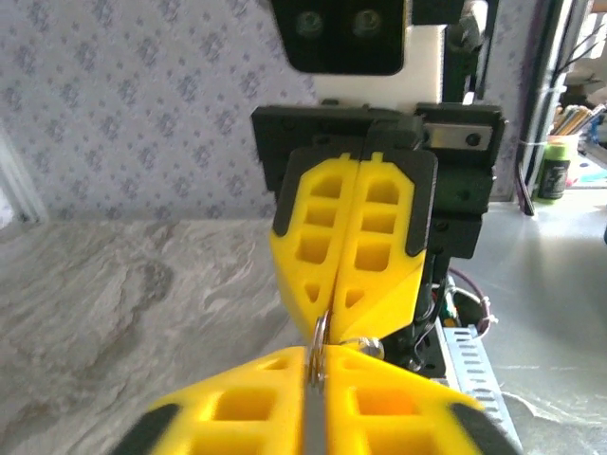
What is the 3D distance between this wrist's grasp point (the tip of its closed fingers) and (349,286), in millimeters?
28

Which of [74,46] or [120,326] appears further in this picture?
[74,46]

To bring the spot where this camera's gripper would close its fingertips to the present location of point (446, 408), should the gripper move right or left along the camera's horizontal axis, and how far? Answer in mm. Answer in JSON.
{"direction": "right", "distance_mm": 22}

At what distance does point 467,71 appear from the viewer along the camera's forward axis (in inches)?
9.70

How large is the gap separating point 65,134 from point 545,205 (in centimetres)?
93.3

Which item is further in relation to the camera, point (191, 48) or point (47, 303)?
point (191, 48)

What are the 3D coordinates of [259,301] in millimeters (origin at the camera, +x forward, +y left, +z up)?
(510, 67, -101)

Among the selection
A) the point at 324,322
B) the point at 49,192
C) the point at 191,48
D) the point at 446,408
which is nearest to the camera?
the point at 446,408

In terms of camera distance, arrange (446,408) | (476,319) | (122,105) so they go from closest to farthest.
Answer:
(446,408)
(476,319)
(122,105)

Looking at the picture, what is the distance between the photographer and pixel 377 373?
0.245ft

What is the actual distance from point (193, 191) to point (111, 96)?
23.0cm

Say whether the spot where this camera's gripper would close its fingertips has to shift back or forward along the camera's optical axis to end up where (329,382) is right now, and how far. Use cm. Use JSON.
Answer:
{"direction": "back", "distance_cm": 2.1}

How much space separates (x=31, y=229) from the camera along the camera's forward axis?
2.367 ft

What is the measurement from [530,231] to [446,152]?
0.556 meters

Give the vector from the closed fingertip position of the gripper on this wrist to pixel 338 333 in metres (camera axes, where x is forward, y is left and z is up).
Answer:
(0.013, -0.007, 0.005)

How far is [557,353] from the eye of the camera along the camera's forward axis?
40.9 cm

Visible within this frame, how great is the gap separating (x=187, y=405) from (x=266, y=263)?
52.0 cm

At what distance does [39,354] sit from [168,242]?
25.4cm

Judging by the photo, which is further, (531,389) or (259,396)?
(531,389)

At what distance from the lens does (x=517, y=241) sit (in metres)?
0.593

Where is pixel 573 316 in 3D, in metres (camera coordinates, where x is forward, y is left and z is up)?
(0.453, -0.326, -0.108)

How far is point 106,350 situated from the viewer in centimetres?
45.2

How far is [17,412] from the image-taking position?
38.7 centimetres

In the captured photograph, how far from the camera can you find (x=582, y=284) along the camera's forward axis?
1.631ft

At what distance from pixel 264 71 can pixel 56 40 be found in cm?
36.8

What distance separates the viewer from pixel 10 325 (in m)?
0.498

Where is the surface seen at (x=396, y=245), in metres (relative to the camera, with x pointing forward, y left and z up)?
(0.115, -0.027, -0.005)
